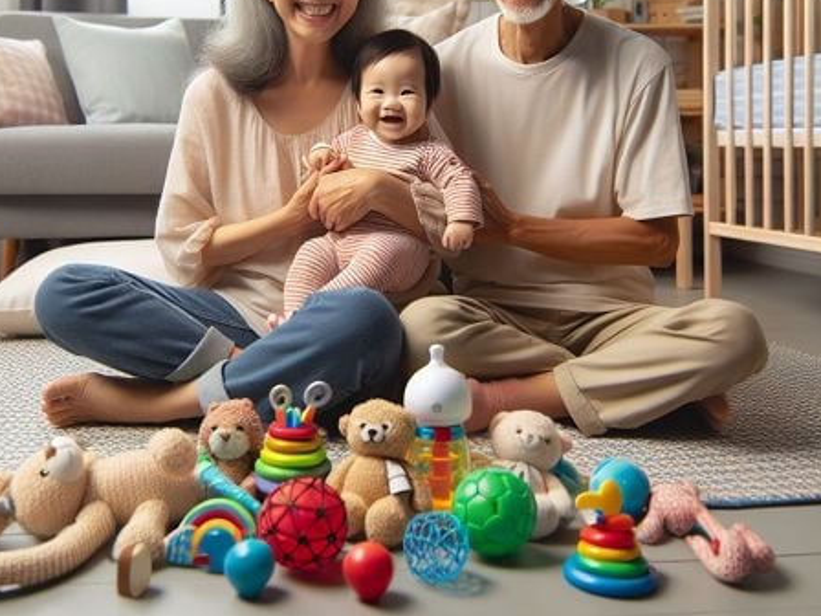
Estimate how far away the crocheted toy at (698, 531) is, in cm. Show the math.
Opposite edges: (648, 503), (773, 565)
True span ~ 14.1 cm
Span in pixels = sqrt((773 - 648)**2 + (565 - 503)**2) = 140 px
Focal length ~ 1020 px
Depth = focal length * true span / span in pixels = 1020 * 14.1 / 140 = 102.7 cm
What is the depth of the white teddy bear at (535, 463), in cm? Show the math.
Opposite edges: (507, 411), (567, 523)
True span ~ 14.2 cm
Span in pixels = sqrt((567 - 507)**2 + (523 - 411)**2) = 127 px
Depth = focal length * true span / span in pixels = 1020 * 14.2 / 127 = 114.0 cm
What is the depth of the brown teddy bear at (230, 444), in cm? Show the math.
Opposite edges: (246, 398), (246, 489)
True span ~ 10.6 cm
Span in pixels = 489 - 398 = 91 px
Depth = focal length * true span / span in pixels = 1020 * 10.6 / 91 = 118.8 cm
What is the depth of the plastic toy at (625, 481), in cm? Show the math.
Opposite edges: (592, 470), (648, 510)
True span ~ 7.3 cm
Span in pixels = sqrt((648 - 592)**2 + (510 - 470)**2) = 69 px
Depth = focal length * true span / span in pixels = 1020 * 7.3 / 69 = 107.9 cm
